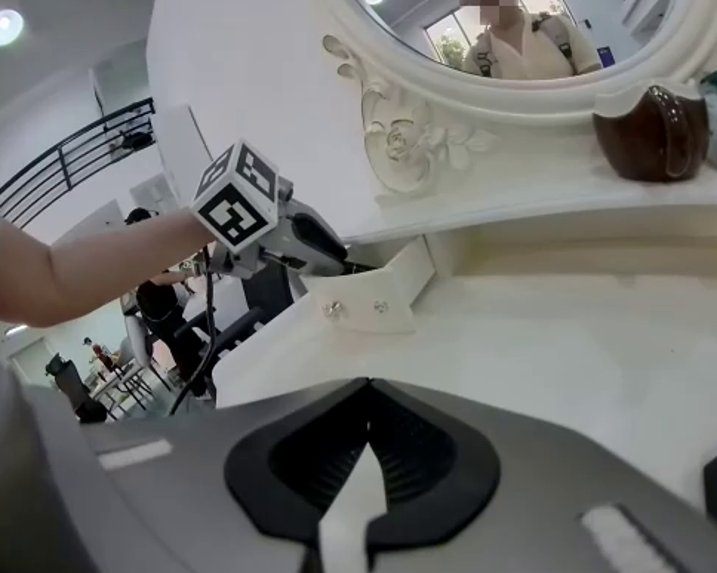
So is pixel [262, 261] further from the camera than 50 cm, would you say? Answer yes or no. no
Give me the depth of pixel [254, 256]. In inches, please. 9.4 in
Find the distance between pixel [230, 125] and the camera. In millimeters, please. 726 mm
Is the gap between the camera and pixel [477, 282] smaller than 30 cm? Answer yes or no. yes
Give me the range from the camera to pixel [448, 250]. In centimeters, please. 27.3 cm
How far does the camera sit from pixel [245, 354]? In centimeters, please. 35.7 cm
